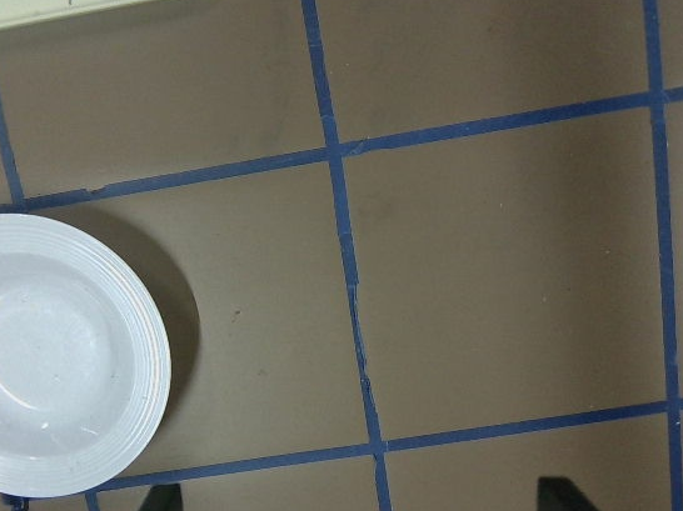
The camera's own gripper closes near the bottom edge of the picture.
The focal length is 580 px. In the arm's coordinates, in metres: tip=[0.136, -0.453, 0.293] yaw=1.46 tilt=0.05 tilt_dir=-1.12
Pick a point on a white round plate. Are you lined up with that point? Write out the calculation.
White round plate: at (41, 364)
Spot straight below the gripper: (345, 312)
Gap right in the image ≈ -0.244 m
Gap up in the image ≈ -0.038 m
Image right, in the arm's axes = (cos(yaw), sin(yaw)) = (cos(1.46), sin(1.46)) = (0.111, 0.994)
Image up, in the arm's axes = (-sin(yaw), cos(yaw)) = (-0.994, 0.111)
Move = gap right · image right + gap up · image up = -0.244 · (0.111, 0.994) + (-0.038) · (-0.994, 0.111) = (0.011, -0.247) m
New position = tip + move = (0.136, -0.453) + (0.011, -0.247) = (0.147, -0.700) m
Distance to move = √(0.011² + (-0.247)²) = 0.247 m
Lined up (within 0.02 m)? 0.247 ≥ 0.02, so no
